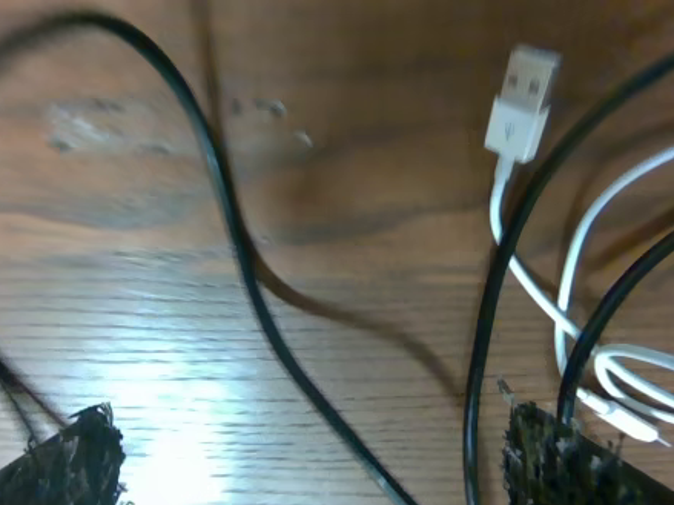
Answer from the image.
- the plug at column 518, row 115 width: 1.3 cm.
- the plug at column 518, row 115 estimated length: 2.8 cm.
